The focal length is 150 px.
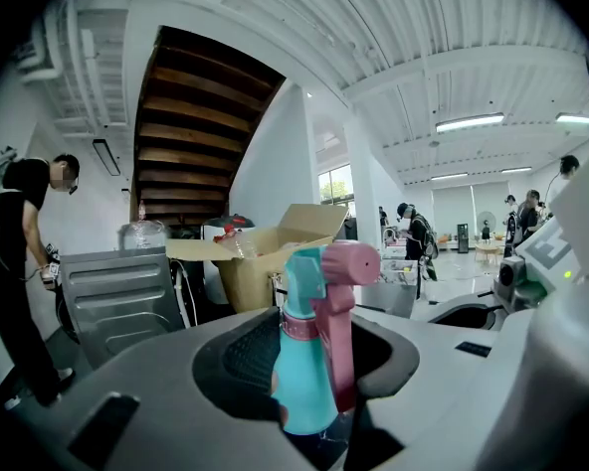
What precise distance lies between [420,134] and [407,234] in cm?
218.4

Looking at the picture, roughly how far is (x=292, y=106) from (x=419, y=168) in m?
4.710

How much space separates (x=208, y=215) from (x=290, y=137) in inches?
65.39

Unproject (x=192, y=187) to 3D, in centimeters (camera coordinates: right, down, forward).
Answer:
(-137.6, -64.5, 176.5)

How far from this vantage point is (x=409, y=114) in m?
1.606

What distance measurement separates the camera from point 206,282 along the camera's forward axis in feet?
4.429

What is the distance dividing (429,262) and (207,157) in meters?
3.245

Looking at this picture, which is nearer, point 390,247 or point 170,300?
point 170,300

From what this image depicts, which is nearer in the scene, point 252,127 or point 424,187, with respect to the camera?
point 252,127

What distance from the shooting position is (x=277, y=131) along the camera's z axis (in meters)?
1.394

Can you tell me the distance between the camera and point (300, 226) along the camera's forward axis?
3.549 ft

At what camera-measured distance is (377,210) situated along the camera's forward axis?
1.655m

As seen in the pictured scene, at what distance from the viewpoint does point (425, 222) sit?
1666mm

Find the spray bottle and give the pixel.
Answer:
(307, 364)

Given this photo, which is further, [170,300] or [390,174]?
[390,174]

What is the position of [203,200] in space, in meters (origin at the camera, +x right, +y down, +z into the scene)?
(-1.289, -0.497, 1.927)

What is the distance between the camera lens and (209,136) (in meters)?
1.355

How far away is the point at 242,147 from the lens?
5.424ft
